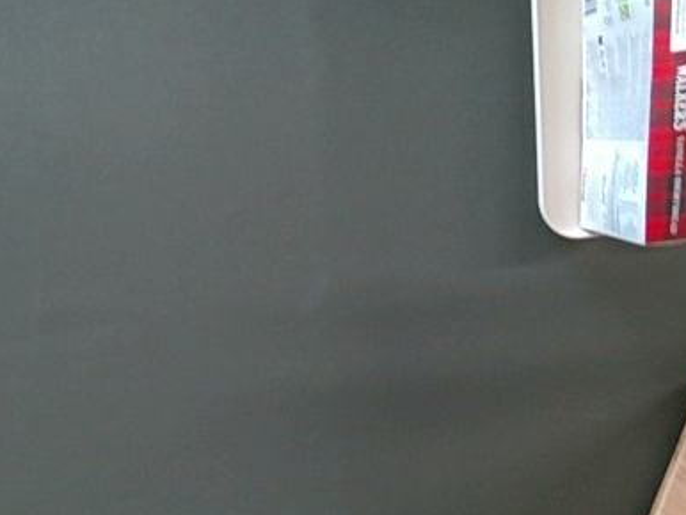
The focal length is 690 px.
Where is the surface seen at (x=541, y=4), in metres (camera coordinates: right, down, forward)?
(0.153, -0.198, 0.582)

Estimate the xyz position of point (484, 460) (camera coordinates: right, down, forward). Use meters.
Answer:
(0.129, 0.189, 0.644)

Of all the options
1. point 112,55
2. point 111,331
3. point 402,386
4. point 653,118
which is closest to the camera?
point 653,118

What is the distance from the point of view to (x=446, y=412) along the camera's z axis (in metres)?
0.632

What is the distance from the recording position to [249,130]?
57.2 cm

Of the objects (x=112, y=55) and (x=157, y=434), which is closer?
(x=112, y=55)

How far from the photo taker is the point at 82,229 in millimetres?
568

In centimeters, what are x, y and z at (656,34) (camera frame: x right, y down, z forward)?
(20.5, -14.6, 49.9)

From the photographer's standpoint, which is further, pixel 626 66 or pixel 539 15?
pixel 539 15

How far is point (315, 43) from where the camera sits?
0.567 metres

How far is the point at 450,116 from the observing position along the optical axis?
0.590 metres

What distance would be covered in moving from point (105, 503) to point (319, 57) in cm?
44.2

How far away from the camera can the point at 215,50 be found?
0.558 m

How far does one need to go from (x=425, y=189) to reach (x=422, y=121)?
5.5 centimetres

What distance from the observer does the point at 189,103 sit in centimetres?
56.2

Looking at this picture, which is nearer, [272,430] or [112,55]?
[112,55]

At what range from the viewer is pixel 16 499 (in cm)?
60.0

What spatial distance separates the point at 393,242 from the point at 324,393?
14.8 cm

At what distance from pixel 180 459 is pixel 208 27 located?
375 mm

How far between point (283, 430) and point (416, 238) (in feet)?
0.684

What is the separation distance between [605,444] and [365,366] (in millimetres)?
237

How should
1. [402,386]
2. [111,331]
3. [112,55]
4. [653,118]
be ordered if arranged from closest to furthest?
[653,118]
[112,55]
[111,331]
[402,386]

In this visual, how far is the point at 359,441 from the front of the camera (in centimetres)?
62.8
